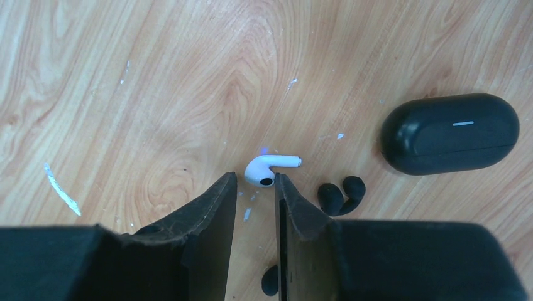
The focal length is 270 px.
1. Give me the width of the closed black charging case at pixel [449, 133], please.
Around 3.7 cm.
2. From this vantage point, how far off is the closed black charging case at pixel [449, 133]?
Around 12.7 cm.
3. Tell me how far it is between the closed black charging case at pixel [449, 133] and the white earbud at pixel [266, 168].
Around 9.2 cm.
